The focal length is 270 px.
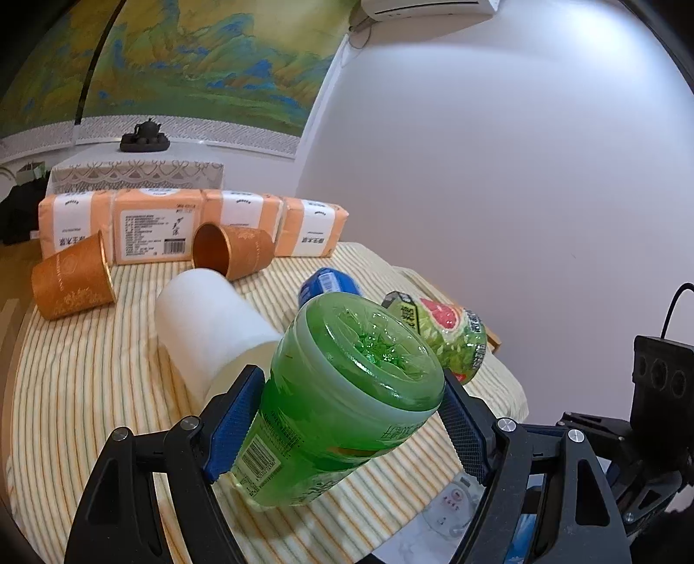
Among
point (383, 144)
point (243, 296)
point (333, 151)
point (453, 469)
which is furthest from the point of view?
point (333, 151)

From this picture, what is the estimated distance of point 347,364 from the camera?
2.94 inches

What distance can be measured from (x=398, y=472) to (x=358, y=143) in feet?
4.901

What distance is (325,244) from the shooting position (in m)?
0.420

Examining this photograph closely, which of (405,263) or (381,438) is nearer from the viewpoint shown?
(381,438)

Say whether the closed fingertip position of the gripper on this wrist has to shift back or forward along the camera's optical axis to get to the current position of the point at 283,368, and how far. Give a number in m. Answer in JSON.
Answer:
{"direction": "back", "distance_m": 0.045}

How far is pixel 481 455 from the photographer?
2.48 inches

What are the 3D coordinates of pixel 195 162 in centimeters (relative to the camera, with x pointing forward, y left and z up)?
(74.0, 53.5, 46.4)

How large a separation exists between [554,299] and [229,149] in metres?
1.793

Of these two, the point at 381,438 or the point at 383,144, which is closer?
the point at 381,438

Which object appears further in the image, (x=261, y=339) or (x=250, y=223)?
(x=250, y=223)

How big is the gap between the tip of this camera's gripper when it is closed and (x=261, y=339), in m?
0.050

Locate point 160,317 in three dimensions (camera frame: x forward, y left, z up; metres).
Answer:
(0.153, 0.131, -0.016)

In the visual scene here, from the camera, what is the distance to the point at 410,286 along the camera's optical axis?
0.475 meters

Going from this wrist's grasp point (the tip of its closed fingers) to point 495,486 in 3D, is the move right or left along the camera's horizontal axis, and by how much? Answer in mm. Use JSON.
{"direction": "right", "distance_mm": 38}

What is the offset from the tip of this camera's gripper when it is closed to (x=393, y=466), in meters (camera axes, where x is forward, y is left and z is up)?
(0.043, -0.035, -0.097)

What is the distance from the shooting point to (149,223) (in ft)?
0.761

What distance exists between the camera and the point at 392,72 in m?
1.049

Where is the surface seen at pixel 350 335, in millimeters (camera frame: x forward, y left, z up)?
(86, -1, -13)

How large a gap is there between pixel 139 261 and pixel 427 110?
48.43 inches

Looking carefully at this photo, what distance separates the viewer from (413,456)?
185 millimetres

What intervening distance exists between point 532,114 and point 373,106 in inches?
33.67

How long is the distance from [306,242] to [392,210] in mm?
894

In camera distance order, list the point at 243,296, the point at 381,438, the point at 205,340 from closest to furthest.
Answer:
1. the point at 381,438
2. the point at 205,340
3. the point at 243,296

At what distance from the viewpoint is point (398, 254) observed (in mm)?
1190

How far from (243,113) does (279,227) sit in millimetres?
1417

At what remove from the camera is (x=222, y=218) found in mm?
295
